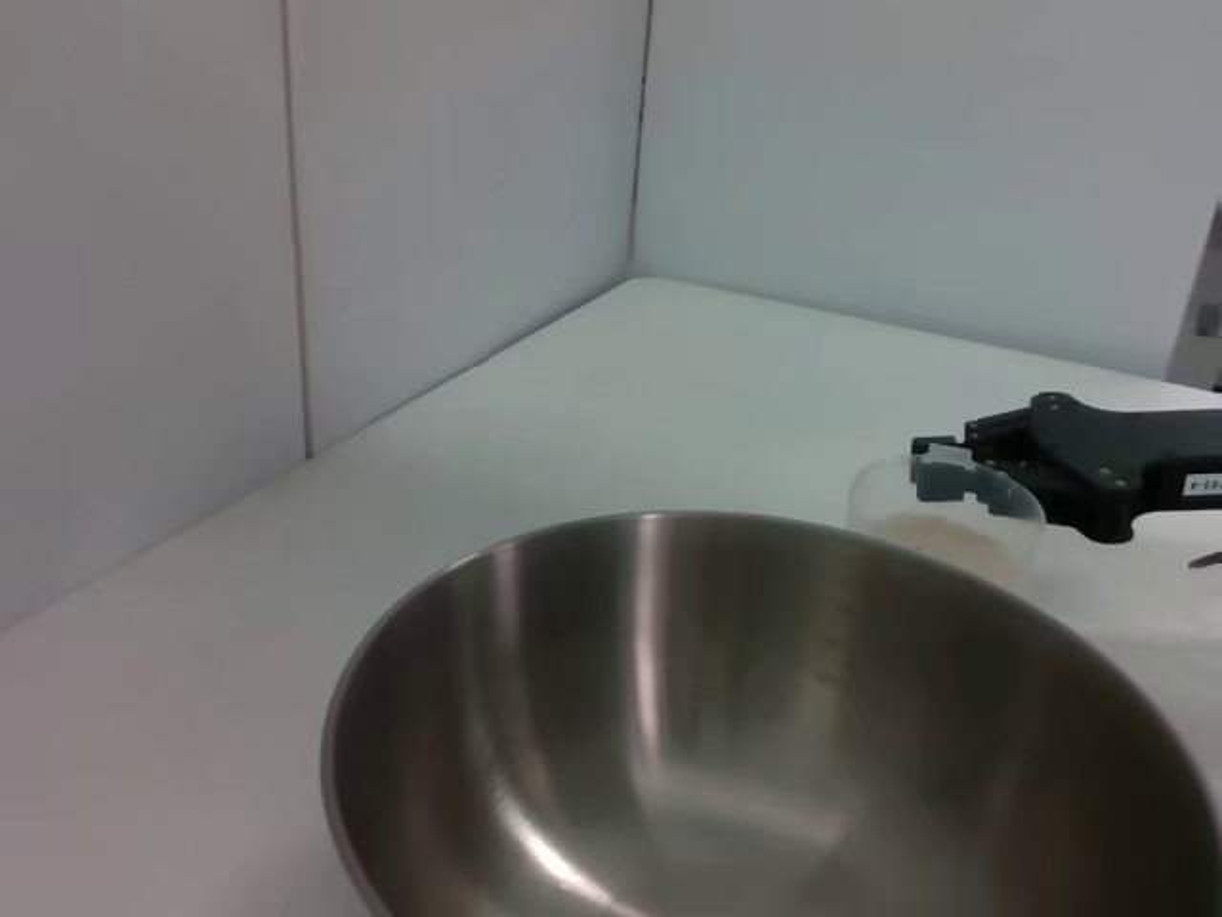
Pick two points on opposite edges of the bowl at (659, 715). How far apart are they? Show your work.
Actual size ~ 22.4 cm
Opposite edges: (329, 715), (1158, 715)
Size in the image = 1158 - 329 = 829 px
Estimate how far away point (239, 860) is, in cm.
36.6
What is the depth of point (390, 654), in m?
0.330
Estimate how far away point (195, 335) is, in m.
0.509
